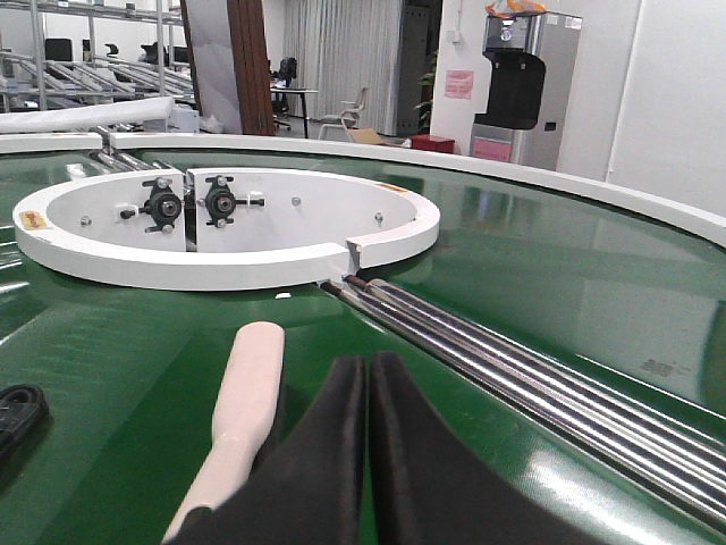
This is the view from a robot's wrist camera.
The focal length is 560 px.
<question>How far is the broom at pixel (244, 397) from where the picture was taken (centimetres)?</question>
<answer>34.4</answer>
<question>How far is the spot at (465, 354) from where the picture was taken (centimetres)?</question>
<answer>53.7</answer>
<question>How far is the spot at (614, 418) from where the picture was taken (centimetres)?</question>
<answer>45.1</answer>
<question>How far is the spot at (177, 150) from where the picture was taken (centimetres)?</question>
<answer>155.4</answer>
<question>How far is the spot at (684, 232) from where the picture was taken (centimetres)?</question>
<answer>103.6</answer>
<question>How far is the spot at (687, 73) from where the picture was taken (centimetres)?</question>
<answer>291.3</answer>
